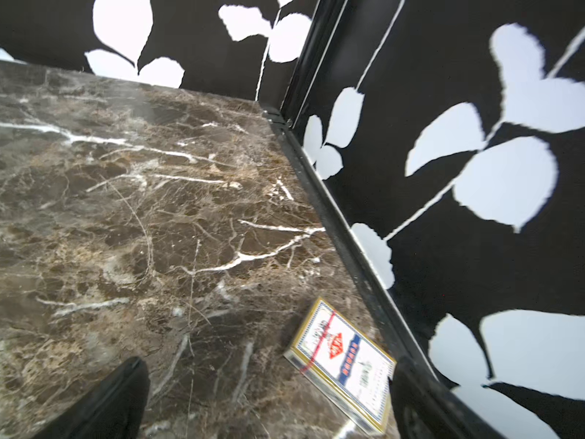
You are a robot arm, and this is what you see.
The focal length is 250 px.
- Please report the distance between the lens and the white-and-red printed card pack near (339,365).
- ~20.6 cm
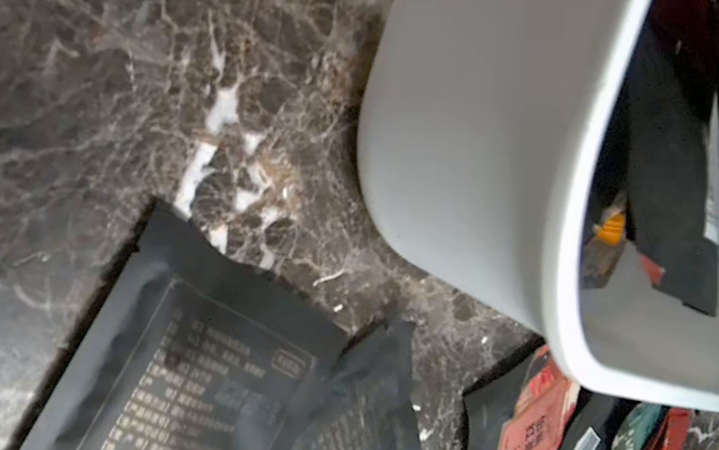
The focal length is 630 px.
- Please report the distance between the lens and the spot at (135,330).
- ~13.3 cm
